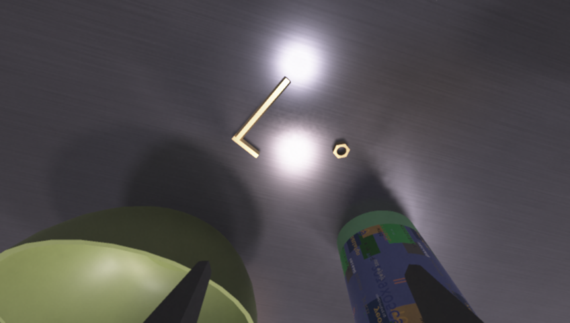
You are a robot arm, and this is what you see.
### Please give distance of the hex key seen at x=258, y=115 from the nut seen at x=342, y=153. Round it.
0.06 metres or so.

### what is distance of the hex key seen at x=258, y=115 to the camera
Round it.
Roughly 0.13 metres.

### How far back from the lens is the nut seen at x=342, y=153? Round it.
Depth: 0.15 metres.

### Estimate how far point x=460, y=217 lies from the bowl seen at x=119, y=273 in the physical scene. Round it.
I'd say 0.30 metres.

### what depth is the bowl seen at x=119, y=273 at
Round it.
Somewhere near 0.20 metres.

### For this image, is point x=64, y=174 less than 0.25 metres away from the camera?
Yes.

